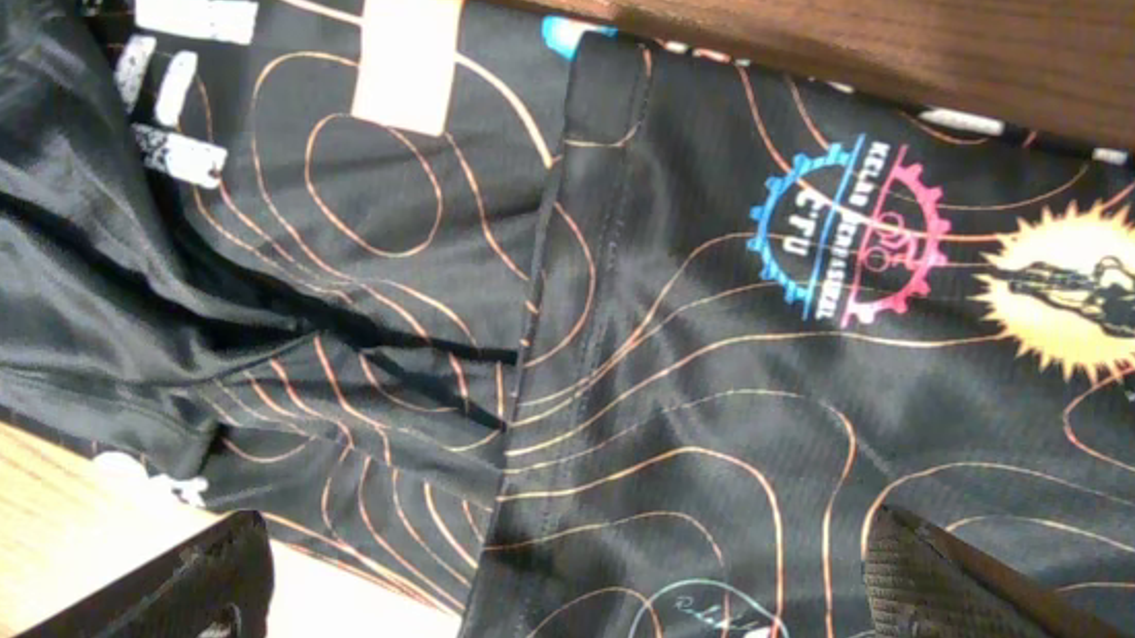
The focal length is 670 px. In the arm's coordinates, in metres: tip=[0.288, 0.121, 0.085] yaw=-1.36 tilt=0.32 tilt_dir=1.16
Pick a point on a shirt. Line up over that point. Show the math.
Shirt: pixel (736, 363)
Going straight down, the gripper lands at: (646, 378)
Gap right in the picture ≈ 0.023 m
Gap up in the picture ≈ 0.005 m
Picture right, in the arm's axes = (cos(yaw), sin(yaw)) = (cos(-1.36), sin(-1.36)) = (0.209, -0.978)
Picture up, in the arm's axes = (-sin(yaw), cos(yaw)) = (0.978, 0.209)
Move = gap right · picture right + gap up · picture up = 0.023 · (0.209, -0.978) + 0.005 · (0.978, 0.209) = (0.010, -0.021) m
New position = tip + move = (0.288, 0.121) + (0.010, -0.021) = (0.298, 0.100) m
Distance to move = √(0.010² + (-0.021)²) = 0.023 m
Lined up already (within 0.02 m)? 0.023 ≥ 0.02, so no
